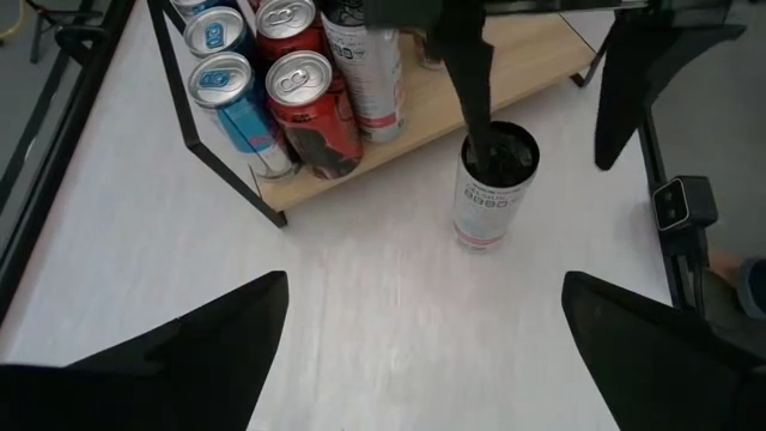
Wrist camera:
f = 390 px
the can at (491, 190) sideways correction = right by 6.3 cm
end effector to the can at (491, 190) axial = 16.6 cm
